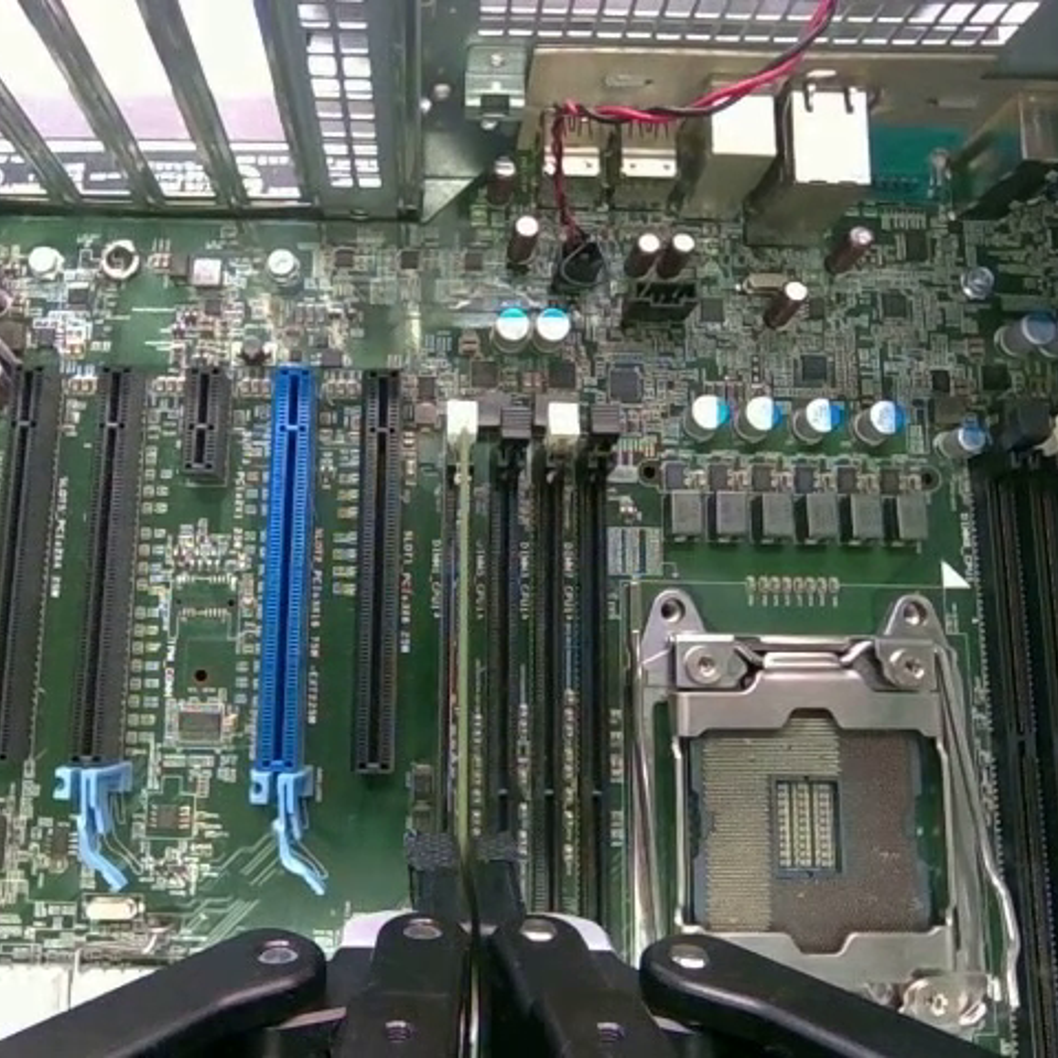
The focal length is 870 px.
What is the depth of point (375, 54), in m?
0.161
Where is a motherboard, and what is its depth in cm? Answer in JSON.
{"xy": [199, 287], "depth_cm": 21.5}
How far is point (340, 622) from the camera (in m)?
0.202
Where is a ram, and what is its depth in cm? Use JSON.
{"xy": [461, 662], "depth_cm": 19.9}
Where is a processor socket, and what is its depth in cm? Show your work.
Pixel: (807, 792)
Opposite edges: (638, 812), (984, 812)
Size in pixels = 984 - 638 = 346 px
Physical size ≈ 7.5 cm
Depth = focal length * physical size / size in pixels = 870 * 7.5 / 346 = 18.9 cm
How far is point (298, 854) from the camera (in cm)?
19.0
